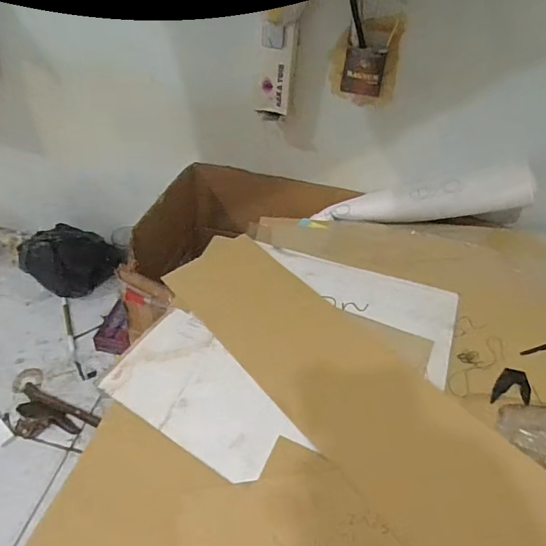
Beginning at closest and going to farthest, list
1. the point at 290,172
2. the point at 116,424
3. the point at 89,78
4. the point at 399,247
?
the point at 116,424
the point at 399,247
the point at 290,172
the point at 89,78

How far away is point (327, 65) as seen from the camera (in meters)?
0.672

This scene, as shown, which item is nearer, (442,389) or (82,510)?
(82,510)

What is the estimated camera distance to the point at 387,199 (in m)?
0.752

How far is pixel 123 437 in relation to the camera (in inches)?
18.73

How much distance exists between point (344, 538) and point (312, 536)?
0.091 ft

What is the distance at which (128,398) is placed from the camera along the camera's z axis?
0.506 metres

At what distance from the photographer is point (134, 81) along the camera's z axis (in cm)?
92.6

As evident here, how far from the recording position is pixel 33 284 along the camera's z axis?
965 mm

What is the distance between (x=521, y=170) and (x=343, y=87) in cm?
27.9

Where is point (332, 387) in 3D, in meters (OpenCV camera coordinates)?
(0.066, 0.128, 0.528)

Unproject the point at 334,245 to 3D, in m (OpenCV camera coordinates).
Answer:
(0.090, -0.041, 0.692)

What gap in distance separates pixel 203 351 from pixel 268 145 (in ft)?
1.290

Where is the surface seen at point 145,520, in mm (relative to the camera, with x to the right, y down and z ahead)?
(-117, 226, 429)

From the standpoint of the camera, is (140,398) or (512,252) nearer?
(140,398)

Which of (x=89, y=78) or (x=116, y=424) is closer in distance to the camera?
(x=116, y=424)

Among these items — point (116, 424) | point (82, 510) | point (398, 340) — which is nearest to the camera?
point (82, 510)

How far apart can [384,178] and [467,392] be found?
36.0 cm

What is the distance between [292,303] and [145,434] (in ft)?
0.745

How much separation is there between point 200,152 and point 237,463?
2.202 ft

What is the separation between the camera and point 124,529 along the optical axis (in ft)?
1.381

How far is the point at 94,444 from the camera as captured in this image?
469 mm

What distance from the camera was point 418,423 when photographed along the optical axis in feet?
1.605
